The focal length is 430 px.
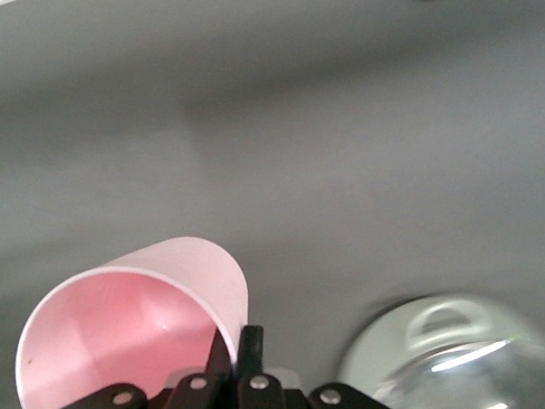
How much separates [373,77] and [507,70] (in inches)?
5.94

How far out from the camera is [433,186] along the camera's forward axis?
518 millimetres

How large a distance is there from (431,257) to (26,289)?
1.709ft

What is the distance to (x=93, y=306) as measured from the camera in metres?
0.17

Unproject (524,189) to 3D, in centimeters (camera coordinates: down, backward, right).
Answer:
(-1.8, -51.4, 29.6)

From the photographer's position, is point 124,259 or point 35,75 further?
point 35,75

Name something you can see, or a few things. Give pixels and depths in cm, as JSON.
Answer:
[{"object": "cup", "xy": [105, 331], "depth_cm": 17.6}]

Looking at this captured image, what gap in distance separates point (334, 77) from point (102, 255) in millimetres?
362

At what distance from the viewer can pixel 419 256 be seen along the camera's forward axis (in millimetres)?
529

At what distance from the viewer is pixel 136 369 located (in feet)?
0.59

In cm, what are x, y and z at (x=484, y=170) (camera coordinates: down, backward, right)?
(-4.0, -51.3, 24.8)

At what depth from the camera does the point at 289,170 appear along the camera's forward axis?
0.52 m

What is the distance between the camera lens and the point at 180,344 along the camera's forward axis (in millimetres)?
205

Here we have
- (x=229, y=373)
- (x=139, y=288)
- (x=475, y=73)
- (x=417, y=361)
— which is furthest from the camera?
(x=475, y=73)

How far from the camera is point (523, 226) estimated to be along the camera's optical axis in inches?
20.45

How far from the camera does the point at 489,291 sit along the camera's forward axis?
1.744ft

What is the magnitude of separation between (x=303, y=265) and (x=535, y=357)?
25.4cm

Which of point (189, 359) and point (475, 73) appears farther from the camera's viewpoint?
point (475, 73)
